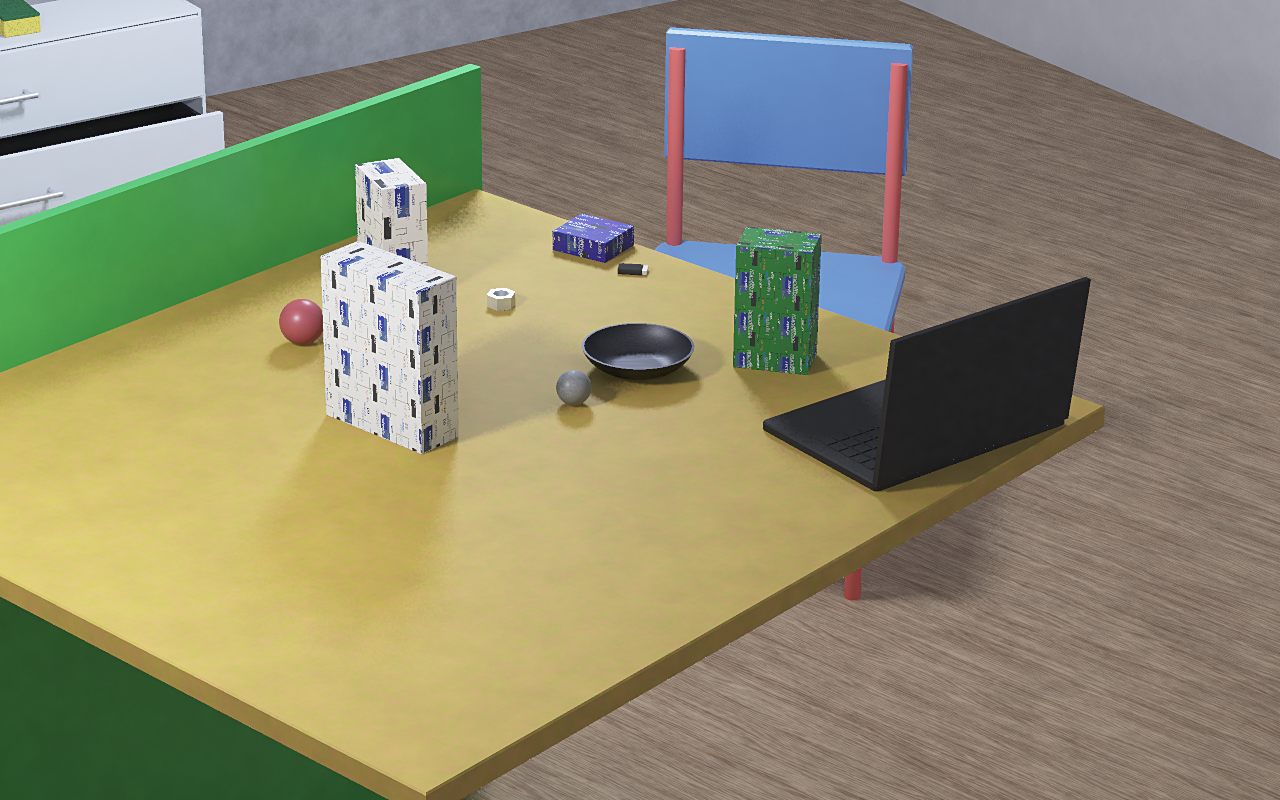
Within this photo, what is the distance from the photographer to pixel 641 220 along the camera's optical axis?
21.964 feet

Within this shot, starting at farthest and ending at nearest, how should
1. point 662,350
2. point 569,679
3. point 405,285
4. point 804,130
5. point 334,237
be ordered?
point 804,130, point 334,237, point 662,350, point 405,285, point 569,679

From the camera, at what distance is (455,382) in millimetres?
3528

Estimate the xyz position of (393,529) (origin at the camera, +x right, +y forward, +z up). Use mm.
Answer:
(-270, 3353, -142)

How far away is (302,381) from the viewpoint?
3.695 meters

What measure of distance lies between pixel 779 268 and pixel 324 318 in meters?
0.551

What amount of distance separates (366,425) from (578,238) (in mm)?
586

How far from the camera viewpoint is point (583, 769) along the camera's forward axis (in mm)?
4677

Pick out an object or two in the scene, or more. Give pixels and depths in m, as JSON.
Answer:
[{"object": "nut", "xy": [501, 299], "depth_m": 3.887}, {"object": "box", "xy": [390, 346], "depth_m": 3.494}]

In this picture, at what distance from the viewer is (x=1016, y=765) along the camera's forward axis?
4.701 metres

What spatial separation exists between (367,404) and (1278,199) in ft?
12.327

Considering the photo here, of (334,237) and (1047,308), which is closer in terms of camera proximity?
(1047,308)

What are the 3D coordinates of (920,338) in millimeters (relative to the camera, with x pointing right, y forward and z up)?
(309, 3371, 68)

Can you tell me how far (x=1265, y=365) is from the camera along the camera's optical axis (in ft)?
19.830

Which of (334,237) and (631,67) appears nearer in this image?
(334,237)

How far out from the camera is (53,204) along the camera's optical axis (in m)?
5.324

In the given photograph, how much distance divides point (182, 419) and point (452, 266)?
55.2 cm

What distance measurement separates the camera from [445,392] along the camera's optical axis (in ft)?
11.548
